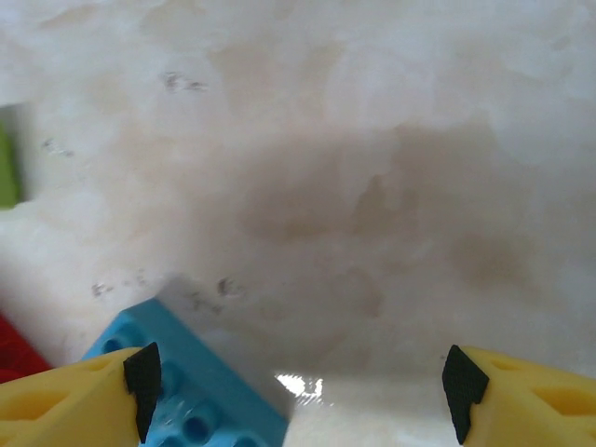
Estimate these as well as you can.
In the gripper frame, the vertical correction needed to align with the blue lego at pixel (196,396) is 0.018 metres down.
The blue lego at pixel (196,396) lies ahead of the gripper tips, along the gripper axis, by 0.006 metres.
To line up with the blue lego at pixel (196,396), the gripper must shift left.
